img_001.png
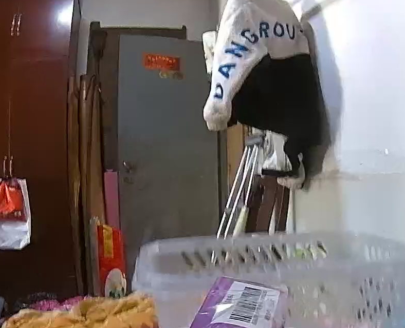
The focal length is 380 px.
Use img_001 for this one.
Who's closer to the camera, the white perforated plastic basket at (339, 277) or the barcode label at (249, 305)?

the barcode label

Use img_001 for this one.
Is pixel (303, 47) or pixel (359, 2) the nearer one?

pixel (359, 2)

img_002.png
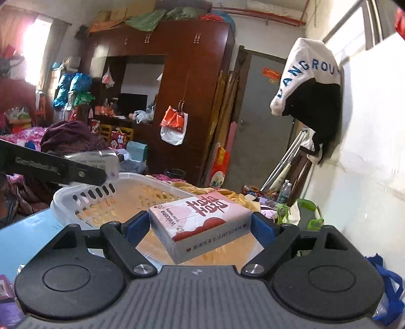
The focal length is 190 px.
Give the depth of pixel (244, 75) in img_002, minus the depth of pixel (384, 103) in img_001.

1.27 meters

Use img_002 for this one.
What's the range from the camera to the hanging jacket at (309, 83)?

0.89 meters

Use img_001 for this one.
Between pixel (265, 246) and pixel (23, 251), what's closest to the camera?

pixel (265, 246)

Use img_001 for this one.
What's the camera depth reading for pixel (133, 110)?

2.74 meters

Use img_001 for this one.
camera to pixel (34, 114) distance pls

2.27 meters

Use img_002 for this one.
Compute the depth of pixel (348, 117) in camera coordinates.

0.80 meters

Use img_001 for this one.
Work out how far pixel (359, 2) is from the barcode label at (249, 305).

1.36 meters

